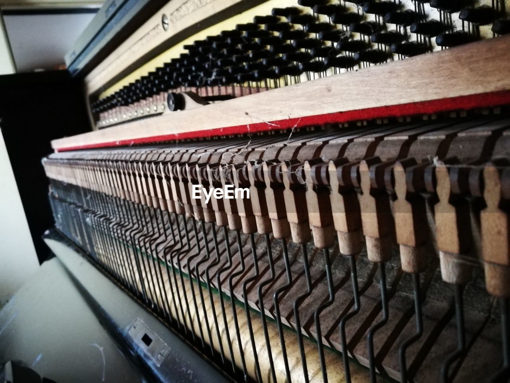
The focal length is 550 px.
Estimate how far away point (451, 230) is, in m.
0.290
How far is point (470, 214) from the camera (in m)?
0.294
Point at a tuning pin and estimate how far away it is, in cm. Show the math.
Location: (453, 38)
Endpoints: (435, 41), (471, 37)
Size in the image = sqrt((471 - 435)^2 + (41 - 37)^2) = 36 px
Actual size ≈ 2.5 cm
Distance from the camera = focal length * actual size / size in the image = 550 * 2.5 / 36 = 38.2 cm
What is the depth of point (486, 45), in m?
0.300
